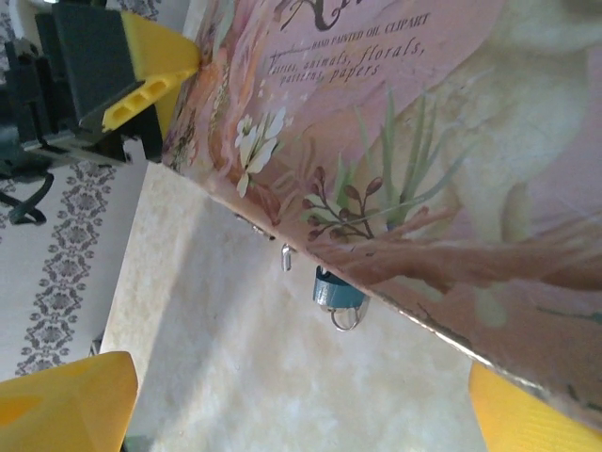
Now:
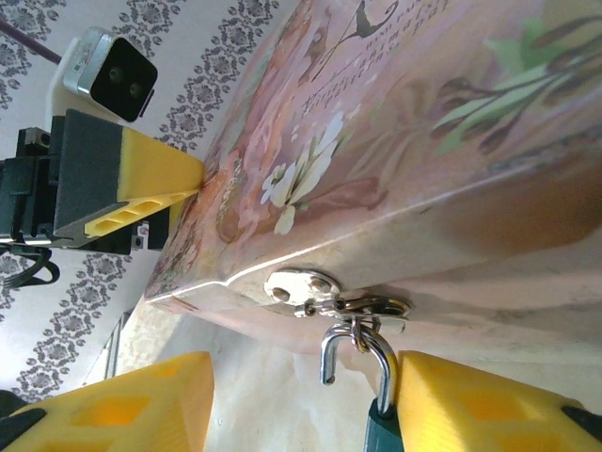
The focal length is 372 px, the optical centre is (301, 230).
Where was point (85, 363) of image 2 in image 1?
hidden
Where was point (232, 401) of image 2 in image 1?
[243, 346]
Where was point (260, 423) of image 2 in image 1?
[274, 347]
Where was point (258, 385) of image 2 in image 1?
[262, 322]
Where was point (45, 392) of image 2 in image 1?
hidden
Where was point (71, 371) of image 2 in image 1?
hidden
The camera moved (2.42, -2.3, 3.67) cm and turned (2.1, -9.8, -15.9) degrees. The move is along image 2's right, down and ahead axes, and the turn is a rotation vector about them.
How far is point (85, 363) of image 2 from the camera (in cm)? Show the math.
Same point in image 1: hidden, so can't triangulate
Depth ≈ 68.2 cm
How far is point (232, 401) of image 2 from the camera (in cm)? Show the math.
Same point in image 1: (243, 346)
Lens distortion: small
Without the rotation = (243, 346) rotated by (-2.1, 9.8, 15.9) degrees = (275, 347)
Shift in y = 347 - 401 = -54 px
Pixels from centre = 347 - 230 = 117 px
Depth = (focal length × move down - pixels from centre × move ahead) / shift = (372 × (-2.3) - 117 × 3.67) / (-54) = (-855.6 - 429.39) / (-54) = -1284.99 / (-54) = 23.8 cm
